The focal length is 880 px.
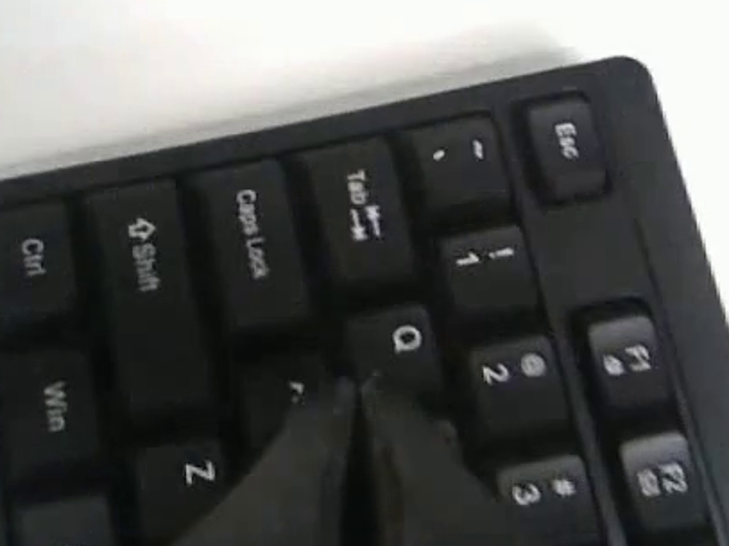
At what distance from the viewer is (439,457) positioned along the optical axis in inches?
3.68

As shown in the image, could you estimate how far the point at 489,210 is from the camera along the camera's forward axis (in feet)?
0.510

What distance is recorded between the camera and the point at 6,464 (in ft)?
0.481

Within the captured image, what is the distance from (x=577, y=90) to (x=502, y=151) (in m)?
0.019

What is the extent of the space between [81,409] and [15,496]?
17 mm

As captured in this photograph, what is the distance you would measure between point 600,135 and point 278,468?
0.097 meters

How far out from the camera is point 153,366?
5.85 inches

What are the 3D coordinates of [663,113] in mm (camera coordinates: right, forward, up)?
(54, 161, 29)

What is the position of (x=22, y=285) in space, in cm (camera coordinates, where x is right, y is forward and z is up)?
(-5.9, 15.1, -0.2)

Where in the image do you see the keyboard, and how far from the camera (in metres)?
(244, 256), 0.152 metres

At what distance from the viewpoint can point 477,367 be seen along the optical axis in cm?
15.0

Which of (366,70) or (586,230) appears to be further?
(366,70)

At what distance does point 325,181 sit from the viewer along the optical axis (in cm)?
15.5

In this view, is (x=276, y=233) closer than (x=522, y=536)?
No

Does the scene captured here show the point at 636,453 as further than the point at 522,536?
Yes

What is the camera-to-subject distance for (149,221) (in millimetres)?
153

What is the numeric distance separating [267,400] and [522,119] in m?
0.067

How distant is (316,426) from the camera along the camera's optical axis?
0.099 meters
